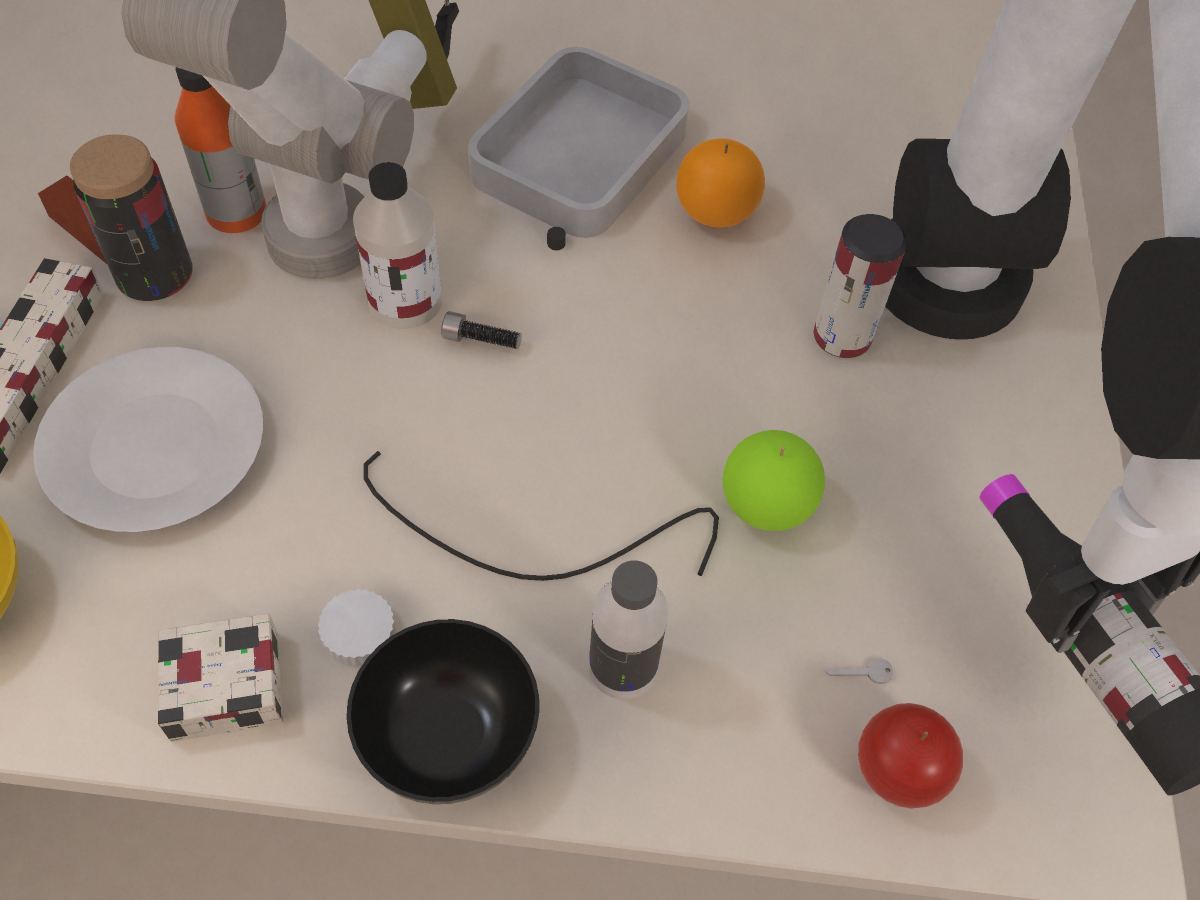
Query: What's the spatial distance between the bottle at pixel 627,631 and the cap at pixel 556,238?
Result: 0.454 metres.
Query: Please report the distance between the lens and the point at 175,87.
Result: 1.254 metres.
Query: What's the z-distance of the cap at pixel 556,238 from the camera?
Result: 1.142 metres.
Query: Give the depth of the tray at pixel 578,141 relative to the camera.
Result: 1.229 metres.
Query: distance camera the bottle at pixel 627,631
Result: 0.824 metres.
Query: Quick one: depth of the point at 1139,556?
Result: 0.709 metres.
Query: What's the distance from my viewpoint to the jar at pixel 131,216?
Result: 1.009 metres.
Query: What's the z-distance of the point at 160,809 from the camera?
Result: 1.637 metres.
